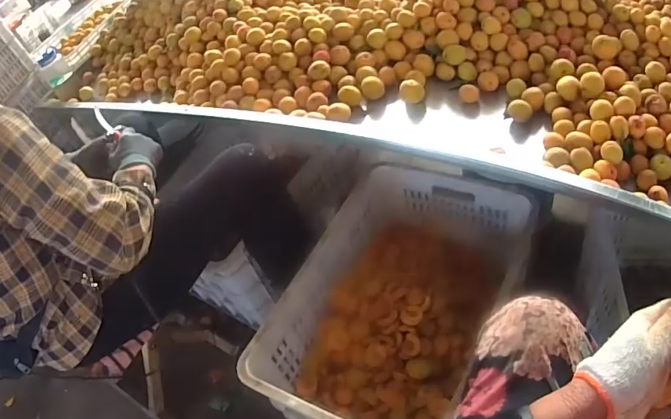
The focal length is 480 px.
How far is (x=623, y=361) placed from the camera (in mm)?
255

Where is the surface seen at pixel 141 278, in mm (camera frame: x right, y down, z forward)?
(-308, 104, 713)

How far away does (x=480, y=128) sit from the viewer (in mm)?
936

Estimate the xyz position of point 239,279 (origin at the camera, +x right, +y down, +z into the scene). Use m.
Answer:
(-0.201, 0.145, 0.983)

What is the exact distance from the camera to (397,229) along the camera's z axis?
42.23 inches

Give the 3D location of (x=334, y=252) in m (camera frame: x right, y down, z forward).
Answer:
(-0.002, 0.081, 0.904)

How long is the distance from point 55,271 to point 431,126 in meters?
0.71

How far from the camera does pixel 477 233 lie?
0.97 metres

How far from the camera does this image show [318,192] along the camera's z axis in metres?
1.10

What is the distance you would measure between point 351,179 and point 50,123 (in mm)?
1158

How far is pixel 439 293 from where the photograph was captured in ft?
3.20

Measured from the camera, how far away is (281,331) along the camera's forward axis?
80.2 centimetres

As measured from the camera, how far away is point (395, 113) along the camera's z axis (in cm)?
98.5

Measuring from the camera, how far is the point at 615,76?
2.367 ft
